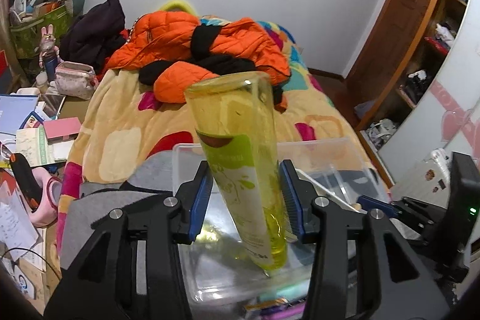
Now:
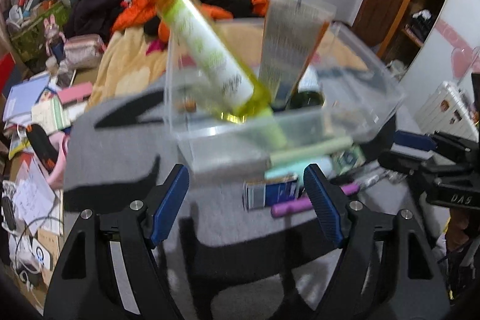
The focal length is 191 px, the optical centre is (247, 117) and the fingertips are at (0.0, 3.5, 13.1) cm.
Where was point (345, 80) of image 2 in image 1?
[341, 190]
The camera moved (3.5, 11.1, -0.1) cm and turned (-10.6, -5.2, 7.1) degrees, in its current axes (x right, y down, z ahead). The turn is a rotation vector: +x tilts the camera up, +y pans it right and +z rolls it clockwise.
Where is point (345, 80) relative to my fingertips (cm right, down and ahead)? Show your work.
In image 1: (341, 190)
Lens distortion: too large to triangulate
Estimated depth ~ 27.9 cm
Right of the camera ~ 16.2 cm
Down from the camera ~ -6.0 cm
From the fingertips = (right, down, depth) - fingertips = (16.2, -6.0, 27.9) - (0.0, 3.5, 13.1) = (16.2, -9.5, 14.8) cm
Between the fingers? no
